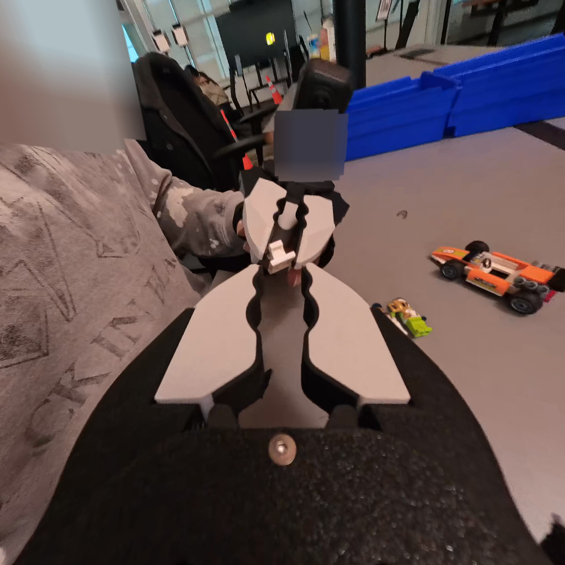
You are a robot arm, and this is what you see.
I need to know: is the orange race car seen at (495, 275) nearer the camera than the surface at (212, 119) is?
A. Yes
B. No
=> A
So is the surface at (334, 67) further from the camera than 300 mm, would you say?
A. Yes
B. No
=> B
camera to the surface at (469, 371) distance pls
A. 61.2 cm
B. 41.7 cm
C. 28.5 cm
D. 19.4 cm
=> D
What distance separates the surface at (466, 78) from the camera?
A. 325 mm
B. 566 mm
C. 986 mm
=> B
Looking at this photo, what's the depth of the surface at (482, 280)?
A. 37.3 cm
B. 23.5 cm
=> B
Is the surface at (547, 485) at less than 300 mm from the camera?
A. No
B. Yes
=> B
